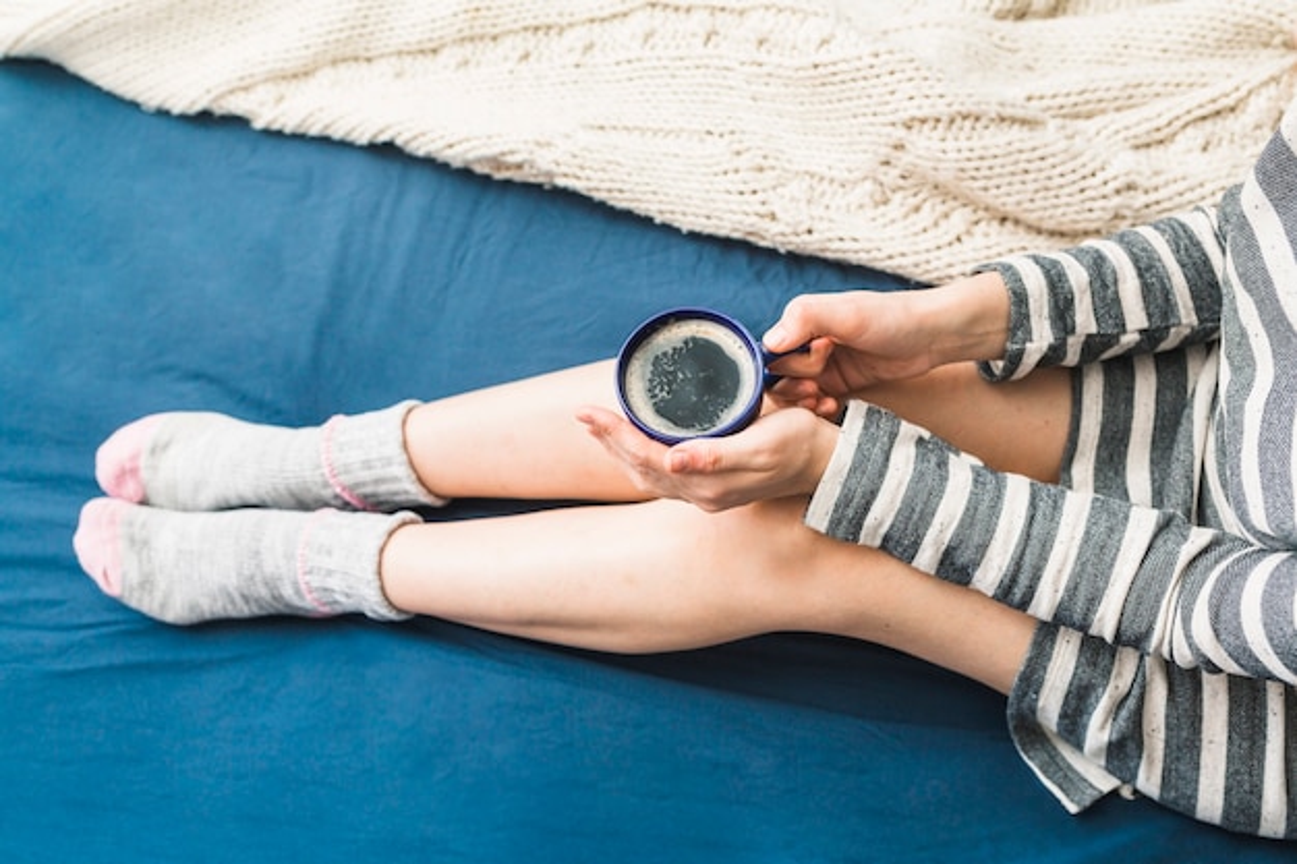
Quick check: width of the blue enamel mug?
Something like 0.08 m.
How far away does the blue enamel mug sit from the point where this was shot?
That's 1.08 m.
